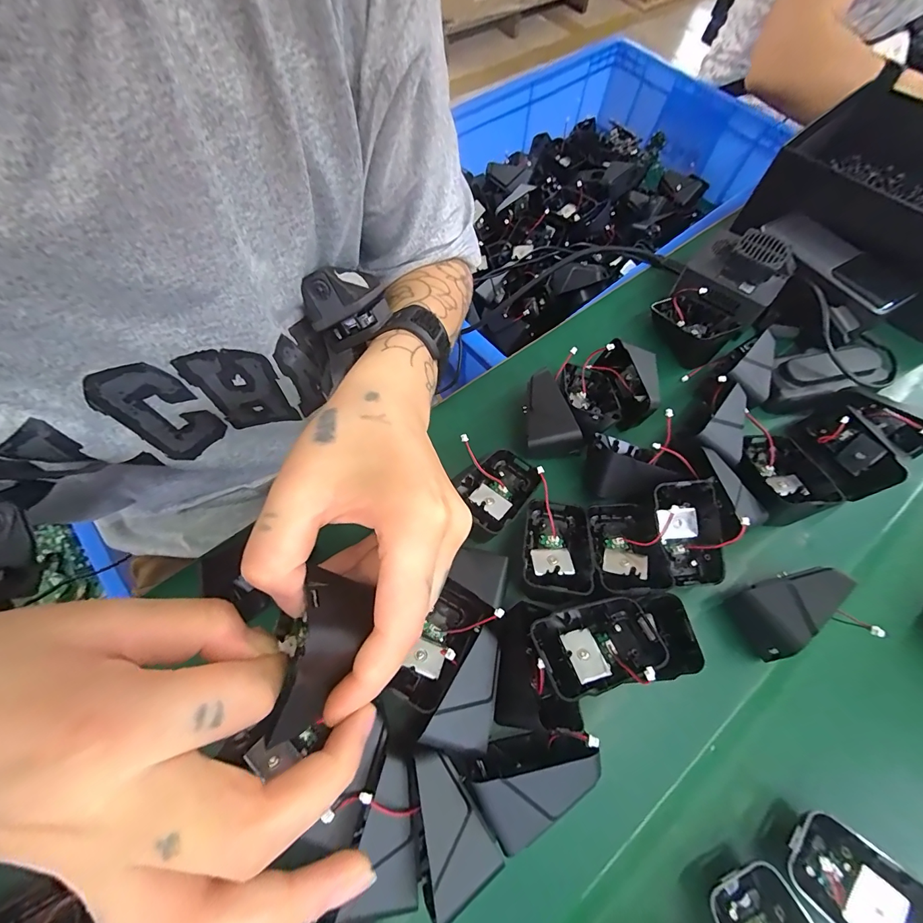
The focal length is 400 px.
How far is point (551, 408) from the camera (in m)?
0.299
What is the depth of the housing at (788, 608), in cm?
25.9
